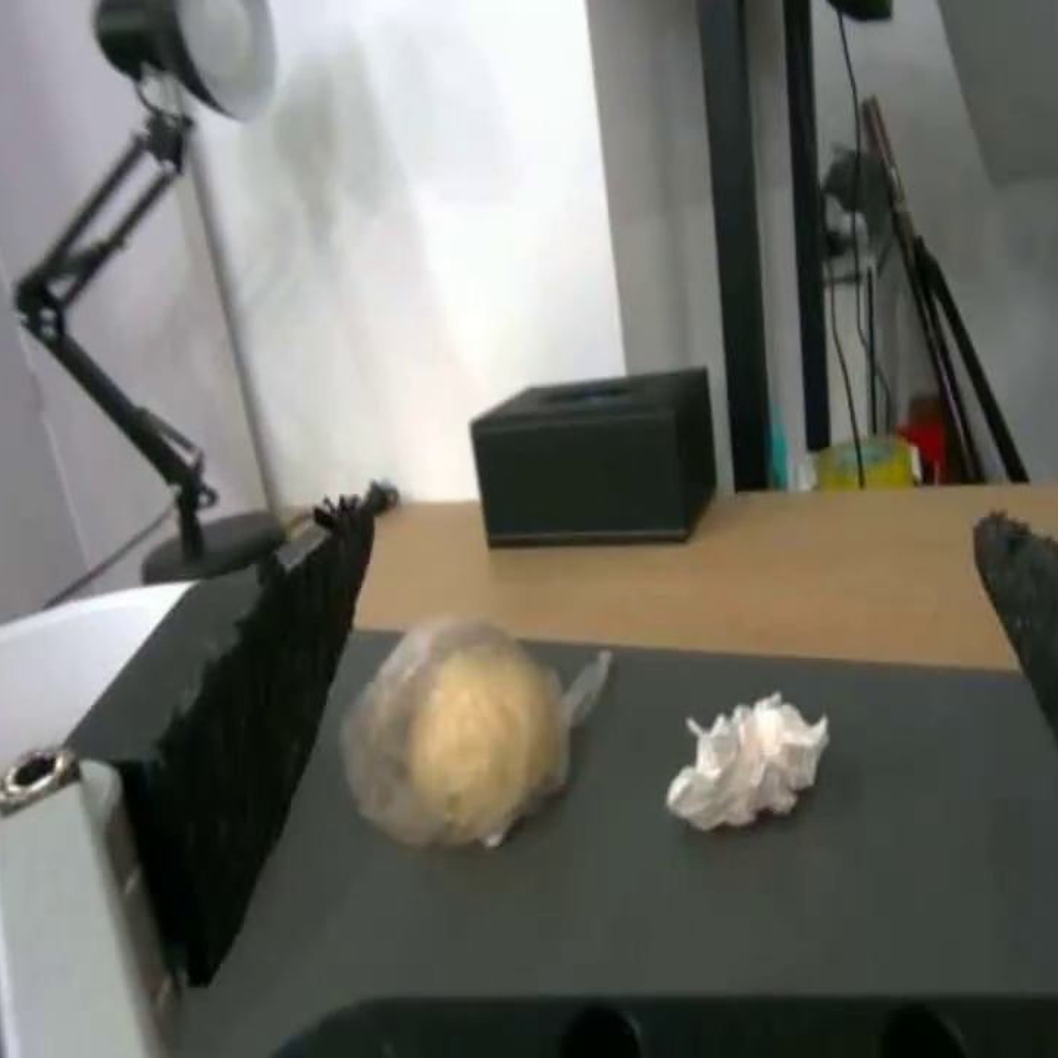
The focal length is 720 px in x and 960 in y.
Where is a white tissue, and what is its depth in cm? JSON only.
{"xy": [757, 754], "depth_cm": 32.3}
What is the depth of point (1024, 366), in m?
2.563
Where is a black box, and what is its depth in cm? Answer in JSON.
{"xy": [606, 460], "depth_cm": 62.5}
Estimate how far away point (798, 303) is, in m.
1.286
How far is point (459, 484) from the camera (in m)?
0.859
